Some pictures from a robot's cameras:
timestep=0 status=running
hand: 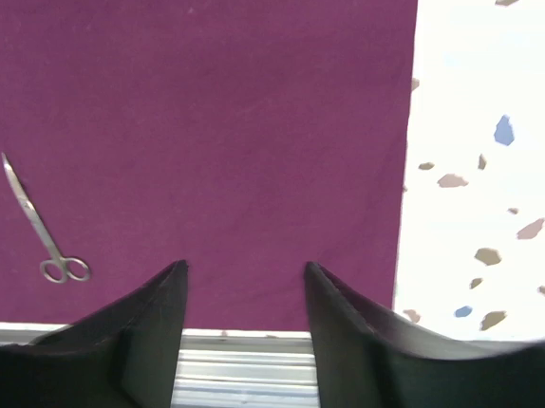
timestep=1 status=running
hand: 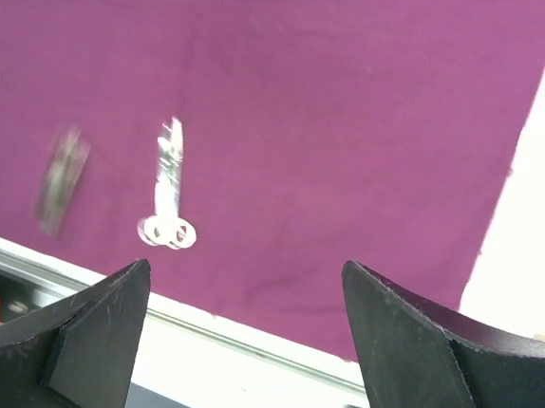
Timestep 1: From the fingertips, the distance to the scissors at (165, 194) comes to 28.1cm.
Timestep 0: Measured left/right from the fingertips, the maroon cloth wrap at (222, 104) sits 1.7cm to the left.
